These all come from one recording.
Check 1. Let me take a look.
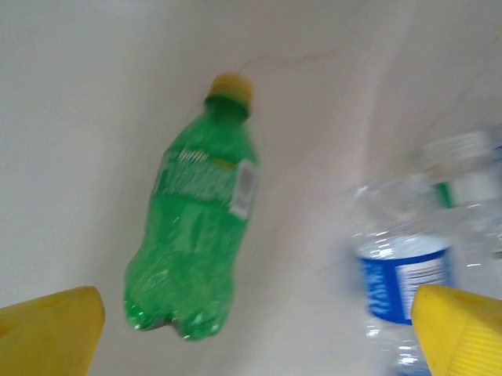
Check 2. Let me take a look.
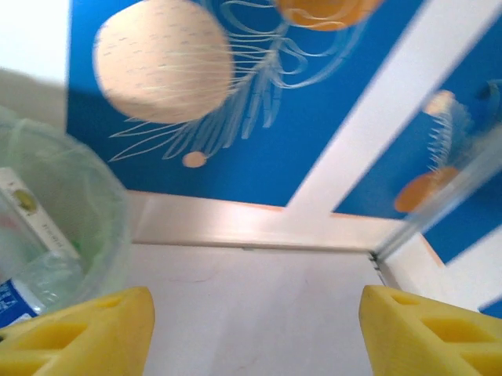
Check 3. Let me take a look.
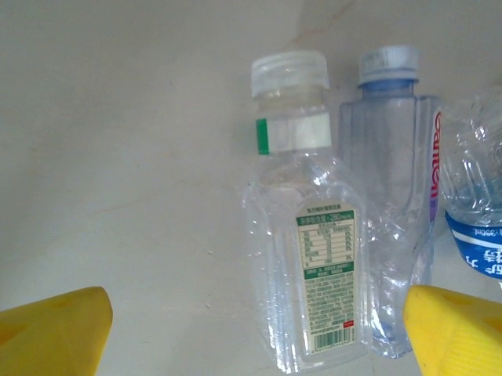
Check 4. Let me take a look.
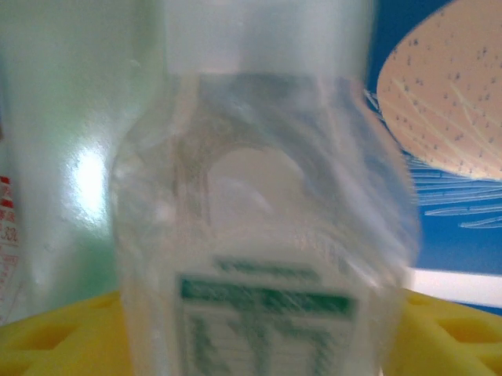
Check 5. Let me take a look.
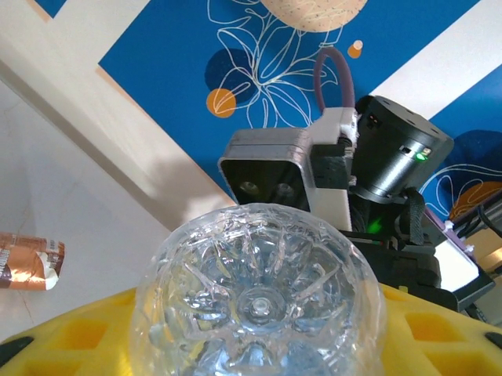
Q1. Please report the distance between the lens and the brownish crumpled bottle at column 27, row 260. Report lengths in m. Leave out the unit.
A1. 0.330

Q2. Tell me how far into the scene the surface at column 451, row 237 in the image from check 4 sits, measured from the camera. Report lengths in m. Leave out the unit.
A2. 0.359

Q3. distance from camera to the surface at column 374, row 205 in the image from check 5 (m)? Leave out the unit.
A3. 0.246

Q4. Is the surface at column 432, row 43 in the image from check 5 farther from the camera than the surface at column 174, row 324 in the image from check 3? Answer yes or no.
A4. Yes.

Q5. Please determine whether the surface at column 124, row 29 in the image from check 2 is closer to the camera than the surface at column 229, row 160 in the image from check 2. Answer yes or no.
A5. Yes.

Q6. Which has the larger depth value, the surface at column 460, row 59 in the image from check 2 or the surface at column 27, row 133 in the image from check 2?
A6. surface at column 460, row 59 in the image from check 2

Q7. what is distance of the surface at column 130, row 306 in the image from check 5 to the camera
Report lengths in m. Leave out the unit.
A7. 0.078

